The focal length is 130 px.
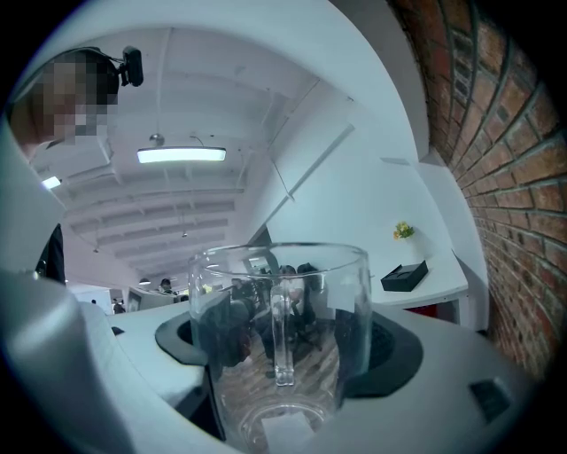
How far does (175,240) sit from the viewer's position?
13.823 feet

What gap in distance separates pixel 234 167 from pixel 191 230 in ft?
9.257

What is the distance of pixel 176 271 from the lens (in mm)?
4560

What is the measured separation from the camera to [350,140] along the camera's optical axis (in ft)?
3.751

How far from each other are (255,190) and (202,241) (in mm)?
3695

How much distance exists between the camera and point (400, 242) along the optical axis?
0.925 metres

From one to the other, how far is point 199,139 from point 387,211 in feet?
9.017

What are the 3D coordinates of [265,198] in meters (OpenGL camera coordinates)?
(-0.362, 0.602, -2.598)

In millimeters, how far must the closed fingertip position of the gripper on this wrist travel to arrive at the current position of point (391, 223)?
1282

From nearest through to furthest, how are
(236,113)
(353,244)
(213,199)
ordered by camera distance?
(353,244) < (236,113) < (213,199)

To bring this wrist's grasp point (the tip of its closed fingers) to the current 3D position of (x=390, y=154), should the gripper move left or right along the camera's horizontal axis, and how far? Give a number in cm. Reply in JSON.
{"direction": "right", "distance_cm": 81.5}

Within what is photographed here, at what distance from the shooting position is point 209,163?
2443 millimetres

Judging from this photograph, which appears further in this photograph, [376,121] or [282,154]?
[282,154]

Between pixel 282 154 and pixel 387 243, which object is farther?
pixel 282 154

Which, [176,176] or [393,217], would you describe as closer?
[393,217]

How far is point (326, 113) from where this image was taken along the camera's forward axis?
121.9cm

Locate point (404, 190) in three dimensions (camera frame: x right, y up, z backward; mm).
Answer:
(981, 312, -845)

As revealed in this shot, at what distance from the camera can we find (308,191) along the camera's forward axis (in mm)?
1742

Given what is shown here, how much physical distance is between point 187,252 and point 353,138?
6102 millimetres

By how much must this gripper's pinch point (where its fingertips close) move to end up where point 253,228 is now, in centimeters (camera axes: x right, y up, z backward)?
(-73.6, 5.8, -317.5)

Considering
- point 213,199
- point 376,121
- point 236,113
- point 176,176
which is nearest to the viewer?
point 376,121

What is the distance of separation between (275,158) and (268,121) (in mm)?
654

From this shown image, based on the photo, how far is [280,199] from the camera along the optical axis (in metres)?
2.193

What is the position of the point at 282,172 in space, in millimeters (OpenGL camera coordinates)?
(-23, 900, -2049)

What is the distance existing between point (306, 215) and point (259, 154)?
5.646 ft

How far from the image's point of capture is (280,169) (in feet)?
6.800

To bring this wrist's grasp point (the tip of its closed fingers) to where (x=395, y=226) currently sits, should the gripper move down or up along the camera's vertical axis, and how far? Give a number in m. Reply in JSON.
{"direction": "up", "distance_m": 0.070}
